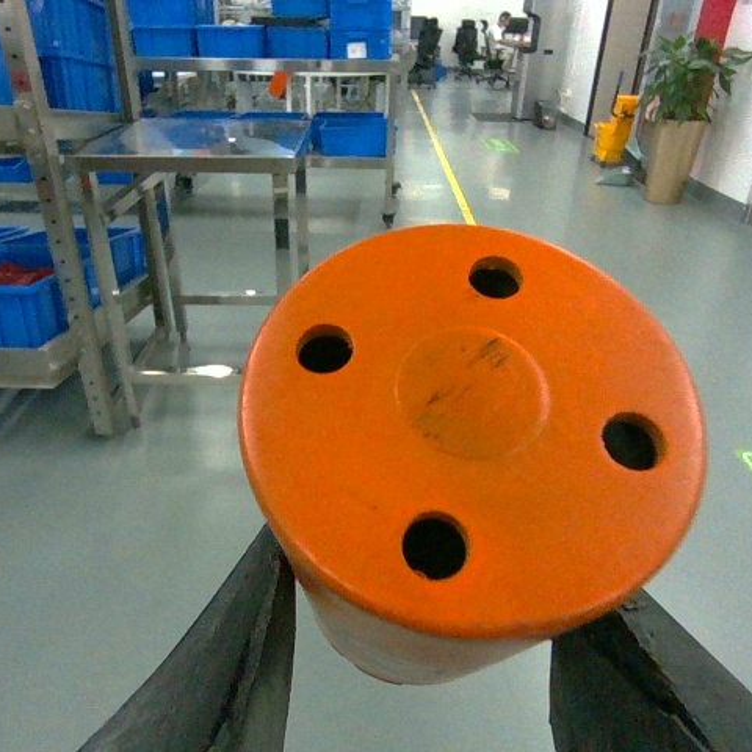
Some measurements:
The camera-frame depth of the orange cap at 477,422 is 6 cm.
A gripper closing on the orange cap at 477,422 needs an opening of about 5 cm.
